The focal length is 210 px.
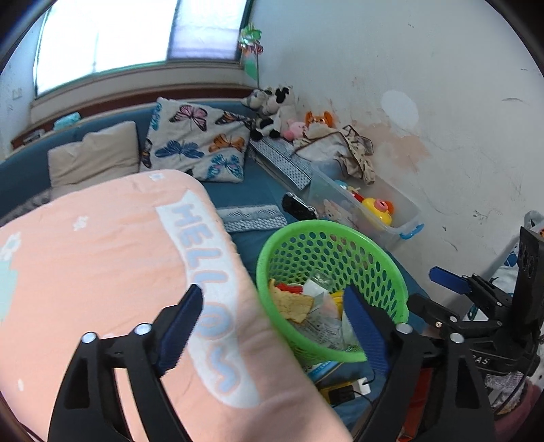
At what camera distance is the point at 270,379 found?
0.20m

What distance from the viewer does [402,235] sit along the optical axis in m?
0.59

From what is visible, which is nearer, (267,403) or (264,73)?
(267,403)

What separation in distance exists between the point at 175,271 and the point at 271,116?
1139mm

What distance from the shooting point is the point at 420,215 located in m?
0.68

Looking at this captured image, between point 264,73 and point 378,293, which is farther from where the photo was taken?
point 264,73

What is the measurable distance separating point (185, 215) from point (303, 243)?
23.6 cm

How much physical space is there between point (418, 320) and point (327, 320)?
1.859 feet

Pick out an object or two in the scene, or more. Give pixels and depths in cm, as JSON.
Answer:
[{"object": "green perforated plastic basket", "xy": [343, 245], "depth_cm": 41.9}]

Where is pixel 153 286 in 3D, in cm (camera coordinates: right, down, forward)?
(-16.6, 7.7, 25.4)

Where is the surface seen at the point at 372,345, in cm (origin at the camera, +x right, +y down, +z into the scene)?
(4.3, 4.8, 7.1)

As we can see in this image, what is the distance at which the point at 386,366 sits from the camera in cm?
5.7

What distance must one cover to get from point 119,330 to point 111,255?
0.14 m

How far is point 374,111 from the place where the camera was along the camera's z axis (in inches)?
29.36

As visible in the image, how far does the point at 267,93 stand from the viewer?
1.18 metres

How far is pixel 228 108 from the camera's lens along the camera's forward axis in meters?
1.10

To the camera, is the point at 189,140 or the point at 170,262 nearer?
the point at 170,262

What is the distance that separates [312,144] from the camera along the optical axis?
3.107ft
